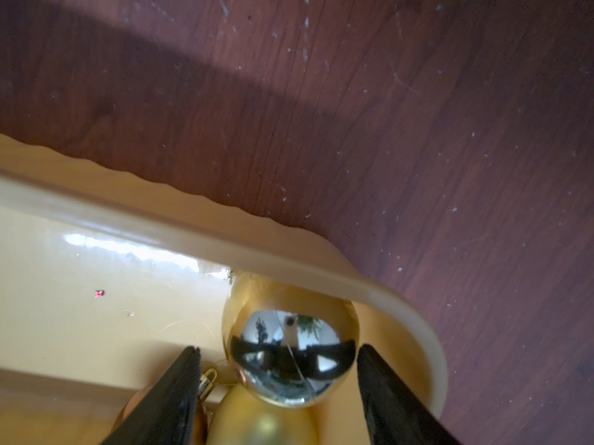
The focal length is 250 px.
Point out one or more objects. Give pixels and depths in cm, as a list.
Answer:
- shiny pale-gold ball [290, 340]: 8.3 cm

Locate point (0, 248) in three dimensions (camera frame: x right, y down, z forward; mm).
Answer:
(-138, 11, 106)

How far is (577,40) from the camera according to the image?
124 mm

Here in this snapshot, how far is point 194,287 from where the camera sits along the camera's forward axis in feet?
0.427

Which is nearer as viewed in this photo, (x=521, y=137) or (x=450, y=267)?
(x=521, y=137)

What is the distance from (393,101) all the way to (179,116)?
96 mm

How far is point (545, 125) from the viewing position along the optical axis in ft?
0.445

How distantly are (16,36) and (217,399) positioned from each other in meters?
0.186

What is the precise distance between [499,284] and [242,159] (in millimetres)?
174

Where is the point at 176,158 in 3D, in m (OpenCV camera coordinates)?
(-0.055, -0.027, 0.109)

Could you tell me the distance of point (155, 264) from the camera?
12.2 cm

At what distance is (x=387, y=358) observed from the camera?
10.1 centimetres

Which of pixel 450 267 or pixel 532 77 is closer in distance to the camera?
pixel 532 77

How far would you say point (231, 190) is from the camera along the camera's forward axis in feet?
0.386

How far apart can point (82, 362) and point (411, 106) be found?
214 millimetres

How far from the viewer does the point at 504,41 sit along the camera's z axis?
0.118 metres

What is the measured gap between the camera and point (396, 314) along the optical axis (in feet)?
0.229

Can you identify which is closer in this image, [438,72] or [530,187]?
[438,72]
